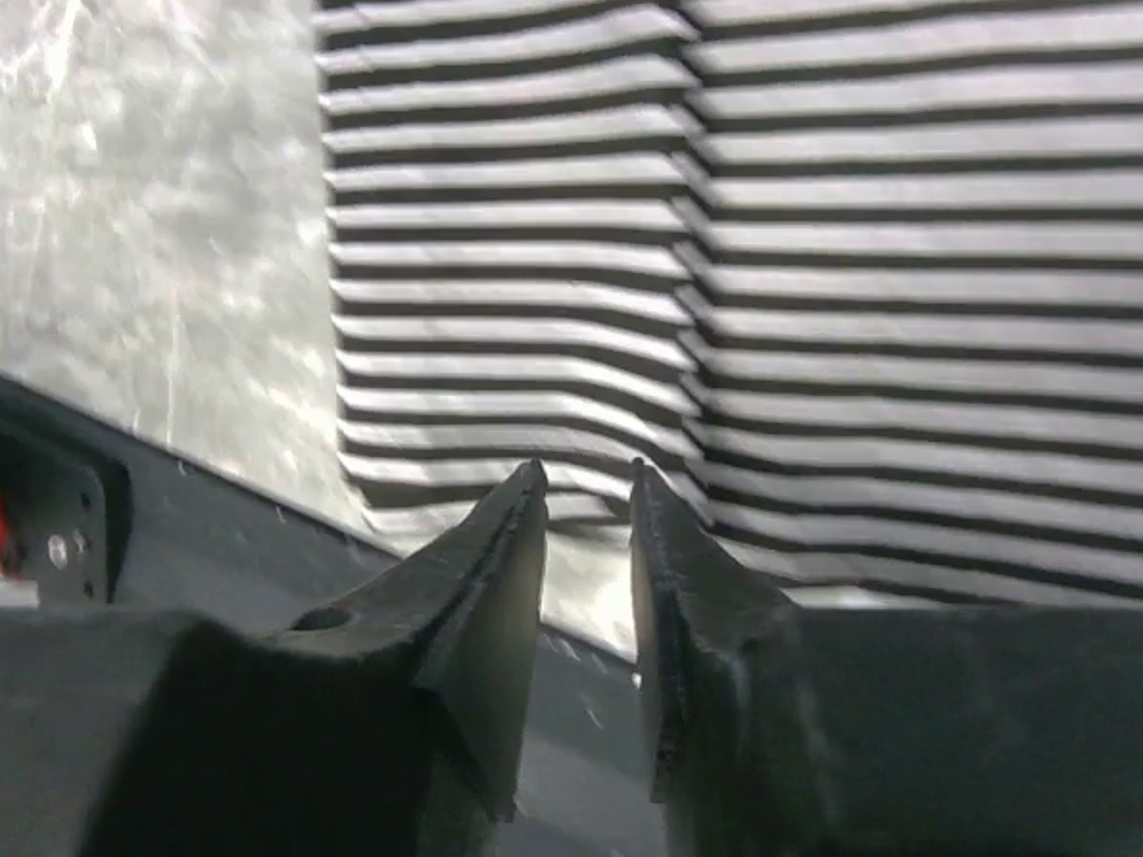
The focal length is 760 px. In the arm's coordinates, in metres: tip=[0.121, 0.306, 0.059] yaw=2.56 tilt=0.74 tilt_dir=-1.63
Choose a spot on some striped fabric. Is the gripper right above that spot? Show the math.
Striped fabric: pixel (825, 223)
Where the gripper would land: (675, 420)
Gap right in the picture ≈ 0.034 m
Gap up in the picture ≈ 0.049 m
Picture right, in the arm's axes = (cos(yaw), sin(yaw)) = (cos(2.56), sin(2.56)) = (-0.836, 0.549)
Picture up, in the arm's axes = (-sin(yaw), cos(yaw)) = (-0.549, -0.836)
Move = gap right × picture right + gap up × picture up = 0.034 × (-0.836, 0.549) + 0.049 × (-0.549, -0.836) = (-0.055, -0.022) m
Goal = tip + move = (0.121, 0.306) + (-0.055, -0.022) = (0.066, 0.284) m
Length of the move = √((-0.055)² + (-0.022)²) = 0.059 m
Lined up (within 0.02 m)? 0.059 ≥ 0.02, so no
